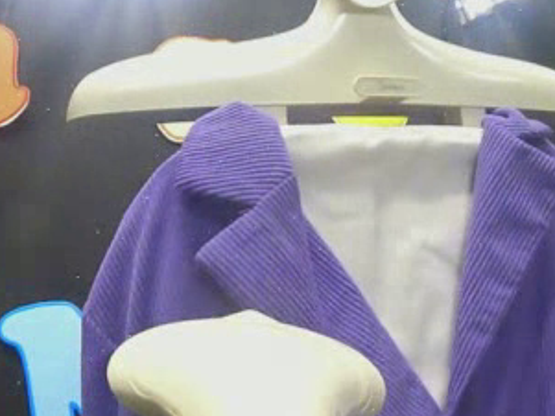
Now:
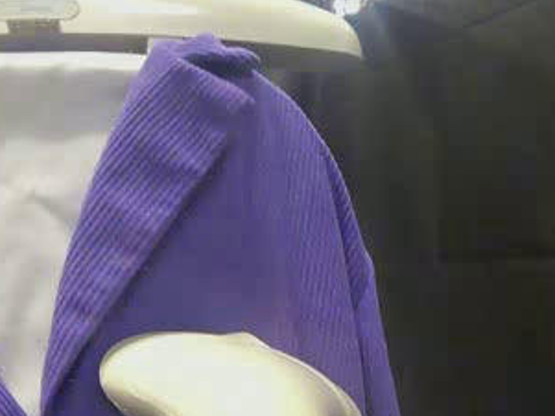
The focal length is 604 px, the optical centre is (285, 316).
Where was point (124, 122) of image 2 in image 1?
[487, 188]
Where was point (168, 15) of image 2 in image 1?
[471, 87]
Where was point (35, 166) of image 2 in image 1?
[419, 221]
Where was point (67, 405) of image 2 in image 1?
[475, 396]
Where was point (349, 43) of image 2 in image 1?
out of view
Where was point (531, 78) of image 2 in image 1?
out of view
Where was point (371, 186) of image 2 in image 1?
hidden
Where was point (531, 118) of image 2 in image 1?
out of view
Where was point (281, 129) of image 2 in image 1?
out of view
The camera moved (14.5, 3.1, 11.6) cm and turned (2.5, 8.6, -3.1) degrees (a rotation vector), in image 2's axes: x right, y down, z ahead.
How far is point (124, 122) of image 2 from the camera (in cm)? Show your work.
In image 1: (487, 188)
Lens distortion: too large to triangulate
Estimated depth ≈ 24.8 cm
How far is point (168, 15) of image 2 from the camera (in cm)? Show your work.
In image 1: (471, 87)
Lens distortion: too large to triangulate
Estimated depth ≈ 29.4 cm
